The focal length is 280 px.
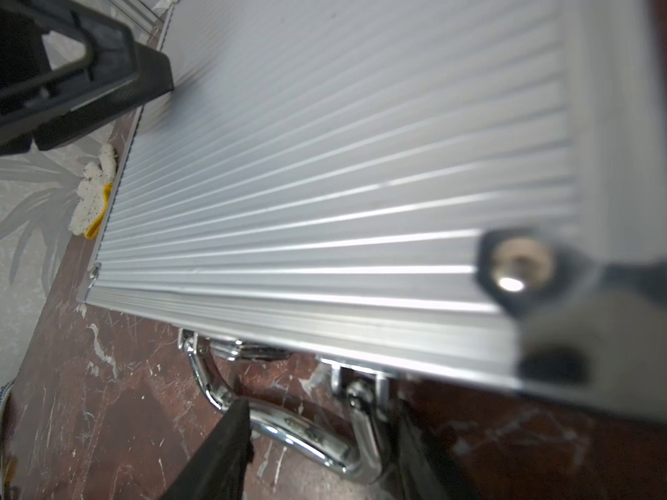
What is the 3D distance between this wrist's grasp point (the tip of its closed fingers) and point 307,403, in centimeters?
2.9

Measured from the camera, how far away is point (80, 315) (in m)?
0.33

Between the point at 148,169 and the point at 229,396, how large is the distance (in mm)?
114

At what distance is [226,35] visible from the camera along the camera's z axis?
125mm

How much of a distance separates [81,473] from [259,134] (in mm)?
313

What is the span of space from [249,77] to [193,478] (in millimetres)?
116

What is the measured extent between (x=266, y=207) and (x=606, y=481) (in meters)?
0.10

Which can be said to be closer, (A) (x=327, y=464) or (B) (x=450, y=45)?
(B) (x=450, y=45)

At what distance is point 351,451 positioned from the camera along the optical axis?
0.327 feet

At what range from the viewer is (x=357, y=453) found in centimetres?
9.8

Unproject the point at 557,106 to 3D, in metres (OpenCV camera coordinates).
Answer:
(0.035, -0.021, 0.047)

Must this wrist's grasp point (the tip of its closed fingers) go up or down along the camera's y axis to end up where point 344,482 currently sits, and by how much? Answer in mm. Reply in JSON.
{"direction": "down", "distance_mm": 29}

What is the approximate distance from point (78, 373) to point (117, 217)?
255 mm

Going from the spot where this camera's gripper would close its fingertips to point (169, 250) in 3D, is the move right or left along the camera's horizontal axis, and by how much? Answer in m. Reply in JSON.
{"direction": "left", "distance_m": 0.056}

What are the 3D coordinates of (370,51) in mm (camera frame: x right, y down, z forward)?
(9, -46, 71)

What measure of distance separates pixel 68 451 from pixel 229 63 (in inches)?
13.76

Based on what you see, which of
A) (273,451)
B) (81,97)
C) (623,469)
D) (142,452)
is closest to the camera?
(623,469)

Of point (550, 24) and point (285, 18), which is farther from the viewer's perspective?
point (285, 18)

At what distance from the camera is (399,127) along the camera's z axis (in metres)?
0.06

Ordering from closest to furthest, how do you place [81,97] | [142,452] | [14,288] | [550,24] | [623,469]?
[550,24] < [623,469] < [81,97] < [142,452] < [14,288]

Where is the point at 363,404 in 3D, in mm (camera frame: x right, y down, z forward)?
(8, 40, 79)

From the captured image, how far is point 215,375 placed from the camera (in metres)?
0.14

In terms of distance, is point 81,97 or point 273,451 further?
point 273,451

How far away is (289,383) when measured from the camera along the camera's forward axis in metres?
0.13

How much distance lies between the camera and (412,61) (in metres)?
0.06

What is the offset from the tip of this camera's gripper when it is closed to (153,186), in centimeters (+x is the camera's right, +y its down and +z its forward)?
(-8.0, -7.9, 3.3)

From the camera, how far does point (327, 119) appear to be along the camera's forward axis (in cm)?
7.0
